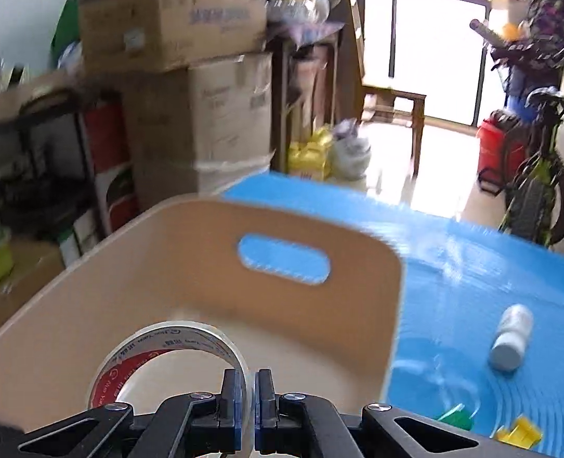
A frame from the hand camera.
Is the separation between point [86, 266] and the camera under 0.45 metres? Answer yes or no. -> yes
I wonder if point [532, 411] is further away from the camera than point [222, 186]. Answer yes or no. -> no
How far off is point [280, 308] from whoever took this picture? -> 0.33 metres
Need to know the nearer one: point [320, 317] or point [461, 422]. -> point [461, 422]
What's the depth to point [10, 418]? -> 0.18 metres
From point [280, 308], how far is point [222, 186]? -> 0.79 metres
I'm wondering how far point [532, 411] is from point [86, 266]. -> 0.39 metres
